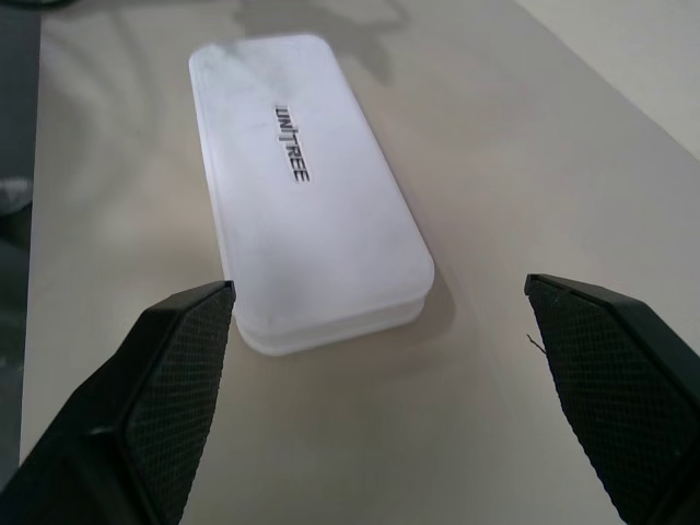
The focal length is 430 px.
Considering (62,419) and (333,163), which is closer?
(62,419)

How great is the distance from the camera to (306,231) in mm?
185

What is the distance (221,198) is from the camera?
0.623 feet

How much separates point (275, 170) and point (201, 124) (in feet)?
0.168

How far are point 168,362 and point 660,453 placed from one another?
0.072 meters

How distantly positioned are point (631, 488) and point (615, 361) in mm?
19

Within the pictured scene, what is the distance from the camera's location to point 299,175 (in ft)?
0.656

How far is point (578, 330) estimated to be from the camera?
0.266 ft

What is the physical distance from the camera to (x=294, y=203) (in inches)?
7.55

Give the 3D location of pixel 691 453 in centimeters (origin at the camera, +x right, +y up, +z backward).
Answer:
(4.5, -2.5, -5.6)

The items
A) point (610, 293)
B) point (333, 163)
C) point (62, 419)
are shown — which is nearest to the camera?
point (62, 419)

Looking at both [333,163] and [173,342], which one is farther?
[333,163]

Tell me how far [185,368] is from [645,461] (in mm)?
72

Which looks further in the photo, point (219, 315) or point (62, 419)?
point (219, 315)

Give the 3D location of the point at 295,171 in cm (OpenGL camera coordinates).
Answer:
(-2.3, 4.2, -20.1)

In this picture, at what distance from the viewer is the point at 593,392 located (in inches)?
2.97

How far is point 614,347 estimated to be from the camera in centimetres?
7.0

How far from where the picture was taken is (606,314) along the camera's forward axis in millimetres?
73

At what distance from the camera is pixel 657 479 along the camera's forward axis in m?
0.061

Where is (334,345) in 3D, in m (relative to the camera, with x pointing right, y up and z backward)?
(-0.005, -0.036, -0.189)

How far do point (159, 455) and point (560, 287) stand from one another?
0.080 m

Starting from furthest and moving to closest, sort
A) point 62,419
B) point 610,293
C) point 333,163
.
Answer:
point 333,163
point 610,293
point 62,419
